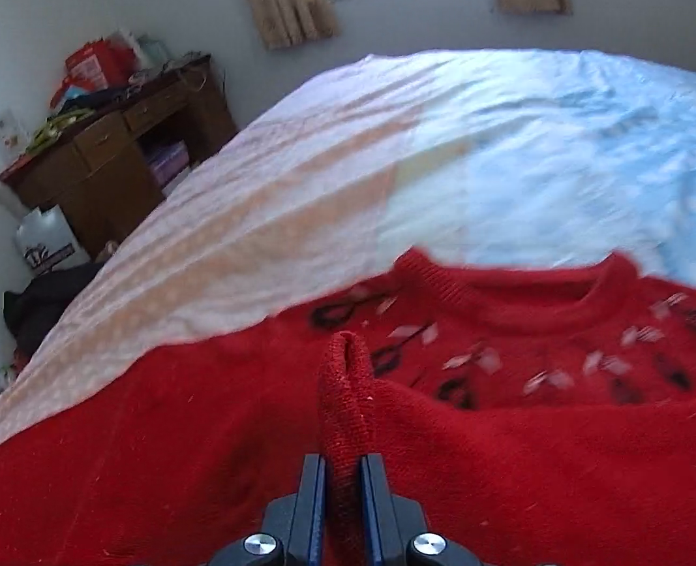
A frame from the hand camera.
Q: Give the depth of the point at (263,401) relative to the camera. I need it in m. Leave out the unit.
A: 0.206
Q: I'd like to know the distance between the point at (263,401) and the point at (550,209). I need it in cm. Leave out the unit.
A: 26.1
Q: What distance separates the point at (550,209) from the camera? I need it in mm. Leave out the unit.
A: 294
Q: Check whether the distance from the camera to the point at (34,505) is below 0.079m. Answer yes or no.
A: no
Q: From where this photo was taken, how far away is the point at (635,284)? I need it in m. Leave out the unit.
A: 0.203
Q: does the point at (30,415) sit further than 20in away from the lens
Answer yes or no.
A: no
